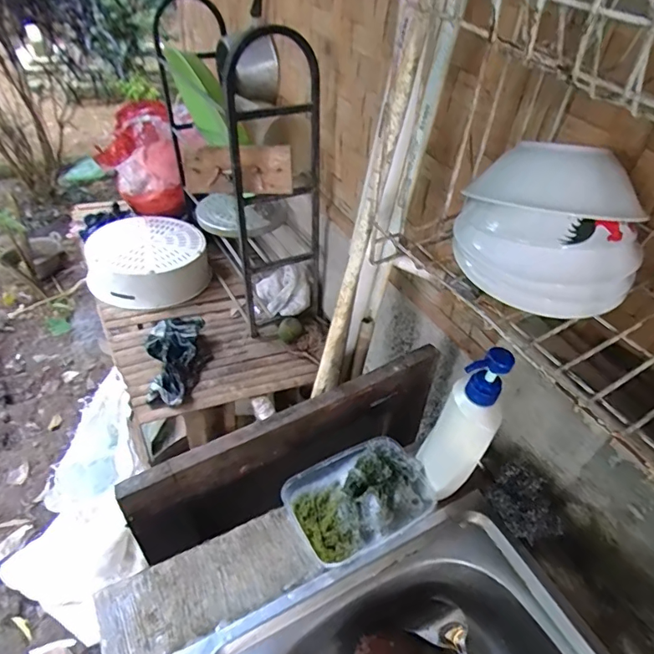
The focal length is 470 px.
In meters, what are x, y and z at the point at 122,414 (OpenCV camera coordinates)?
(-0.451, 0.193, 1.036)

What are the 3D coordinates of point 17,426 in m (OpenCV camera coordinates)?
(-1.123, 0.362, 1.703)

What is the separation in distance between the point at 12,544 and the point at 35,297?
134.6cm

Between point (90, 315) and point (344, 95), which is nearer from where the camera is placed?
point (344, 95)

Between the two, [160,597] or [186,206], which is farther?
[186,206]

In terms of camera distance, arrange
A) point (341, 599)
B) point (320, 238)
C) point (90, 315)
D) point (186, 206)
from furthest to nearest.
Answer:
point (90, 315) > point (186, 206) > point (320, 238) > point (341, 599)

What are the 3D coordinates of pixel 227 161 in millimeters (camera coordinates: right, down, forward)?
(-191, -318, 904)

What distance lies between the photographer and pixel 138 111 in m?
1.270

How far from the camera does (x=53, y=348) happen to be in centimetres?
204.0

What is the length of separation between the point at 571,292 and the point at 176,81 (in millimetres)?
1008

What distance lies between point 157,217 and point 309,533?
1099 mm

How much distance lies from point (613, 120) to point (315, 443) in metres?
0.554

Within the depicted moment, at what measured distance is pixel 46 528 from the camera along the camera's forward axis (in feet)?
4.550

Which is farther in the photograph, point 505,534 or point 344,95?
point 344,95

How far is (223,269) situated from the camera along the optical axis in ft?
4.636

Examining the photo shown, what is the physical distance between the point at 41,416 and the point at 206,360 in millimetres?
1090

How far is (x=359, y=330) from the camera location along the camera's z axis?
76.4 cm

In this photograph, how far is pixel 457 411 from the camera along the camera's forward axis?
518mm

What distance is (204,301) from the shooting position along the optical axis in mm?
1239

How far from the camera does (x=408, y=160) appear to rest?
62.9 centimetres

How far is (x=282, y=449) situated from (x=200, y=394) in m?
0.381

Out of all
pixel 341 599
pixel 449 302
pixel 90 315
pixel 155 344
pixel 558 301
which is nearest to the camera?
pixel 558 301

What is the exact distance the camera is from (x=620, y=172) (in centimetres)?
40.7
